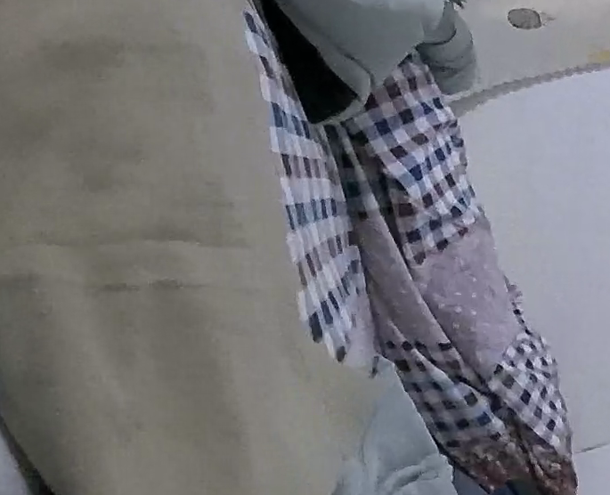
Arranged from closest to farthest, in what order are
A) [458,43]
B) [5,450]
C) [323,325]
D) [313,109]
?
1. [5,450]
2. [323,325]
3. [313,109]
4. [458,43]

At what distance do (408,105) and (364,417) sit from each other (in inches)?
24.81

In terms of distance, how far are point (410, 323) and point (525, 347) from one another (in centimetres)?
26.6

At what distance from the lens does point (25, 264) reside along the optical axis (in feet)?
0.298

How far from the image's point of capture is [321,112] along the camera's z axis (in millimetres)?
691

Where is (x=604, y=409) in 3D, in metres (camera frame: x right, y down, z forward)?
(0.870, 0.436, 1.365)

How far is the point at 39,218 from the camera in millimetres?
96

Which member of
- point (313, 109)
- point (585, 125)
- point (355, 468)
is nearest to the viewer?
point (355, 468)

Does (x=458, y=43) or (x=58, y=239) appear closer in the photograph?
(x=58, y=239)

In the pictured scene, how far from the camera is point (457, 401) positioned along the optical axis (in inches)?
36.70

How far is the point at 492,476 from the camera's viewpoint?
37.41 inches

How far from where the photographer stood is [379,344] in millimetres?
975

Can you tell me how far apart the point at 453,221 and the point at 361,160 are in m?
0.190

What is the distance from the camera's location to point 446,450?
3.232 feet

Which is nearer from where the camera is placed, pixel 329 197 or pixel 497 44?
pixel 329 197

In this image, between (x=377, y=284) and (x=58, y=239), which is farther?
(x=377, y=284)

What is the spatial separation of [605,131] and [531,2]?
39.4 cm

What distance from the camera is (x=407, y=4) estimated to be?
62.1 centimetres

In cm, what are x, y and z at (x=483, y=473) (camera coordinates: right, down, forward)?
(34.8, 42.6, 95.3)

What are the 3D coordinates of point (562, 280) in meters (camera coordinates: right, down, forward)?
(0.682, 0.070, 1.344)

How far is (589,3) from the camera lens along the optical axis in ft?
4.091

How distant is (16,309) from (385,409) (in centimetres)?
37.0
